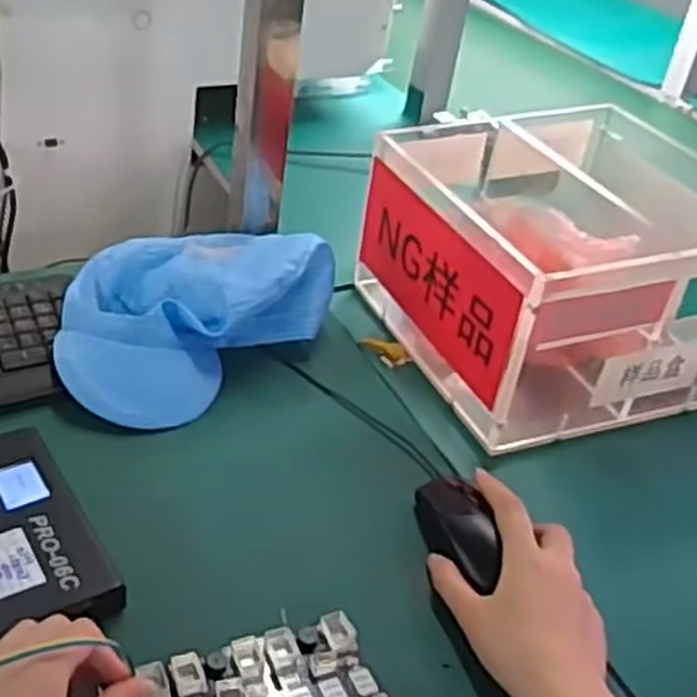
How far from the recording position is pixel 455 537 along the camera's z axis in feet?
1.943

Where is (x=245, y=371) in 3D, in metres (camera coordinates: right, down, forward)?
(-0.088, 0.019, 0.725)

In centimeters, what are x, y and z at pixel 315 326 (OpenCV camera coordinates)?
(-3.3, -1.9, 75.6)

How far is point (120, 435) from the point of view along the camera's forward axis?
0.637 meters

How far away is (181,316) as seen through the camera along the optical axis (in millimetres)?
680

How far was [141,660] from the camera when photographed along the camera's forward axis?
492 millimetres

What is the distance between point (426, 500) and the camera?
626mm

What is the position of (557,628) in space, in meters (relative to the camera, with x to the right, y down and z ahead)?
(0.110, 0.154, 0.522)

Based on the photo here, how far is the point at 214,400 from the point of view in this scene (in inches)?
27.25

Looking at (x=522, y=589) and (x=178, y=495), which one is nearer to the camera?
(x=522, y=589)

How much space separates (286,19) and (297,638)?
19.23 inches

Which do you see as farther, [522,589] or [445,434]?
[445,434]

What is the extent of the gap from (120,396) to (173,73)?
0.585 m

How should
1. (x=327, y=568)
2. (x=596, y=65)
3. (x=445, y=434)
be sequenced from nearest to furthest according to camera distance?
1. (x=327, y=568)
2. (x=445, y=434)
3. (x=596, y=65)

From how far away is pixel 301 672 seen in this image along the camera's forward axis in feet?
1.674

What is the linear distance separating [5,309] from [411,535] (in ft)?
1.219

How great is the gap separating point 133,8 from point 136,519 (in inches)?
26.85

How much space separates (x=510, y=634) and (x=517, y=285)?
0.244m

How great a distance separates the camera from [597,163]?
91.7cm

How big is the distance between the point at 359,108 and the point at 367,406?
65.8 centimetres

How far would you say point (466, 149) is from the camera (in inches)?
33.68

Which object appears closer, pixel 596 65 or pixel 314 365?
pixel 314 365

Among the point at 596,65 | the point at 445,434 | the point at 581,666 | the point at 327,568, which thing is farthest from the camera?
the point at 596,65
